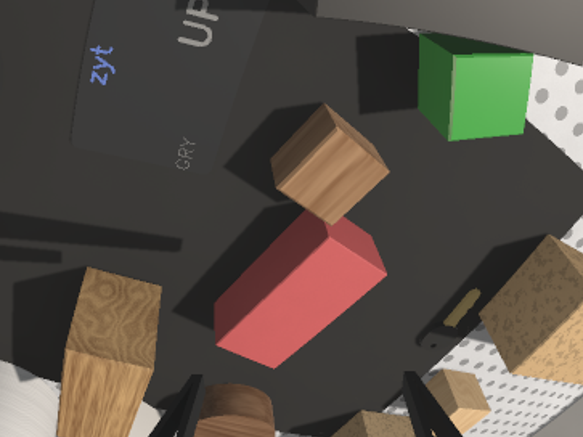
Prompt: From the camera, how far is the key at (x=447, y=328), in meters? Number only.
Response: 0.241

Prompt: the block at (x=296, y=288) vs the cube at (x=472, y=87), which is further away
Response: block

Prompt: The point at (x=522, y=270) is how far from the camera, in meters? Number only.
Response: 0.222

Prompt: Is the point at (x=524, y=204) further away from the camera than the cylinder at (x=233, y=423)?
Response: no

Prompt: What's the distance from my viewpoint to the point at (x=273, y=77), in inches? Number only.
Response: 6.0

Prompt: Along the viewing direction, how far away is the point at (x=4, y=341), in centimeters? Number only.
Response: 20.8

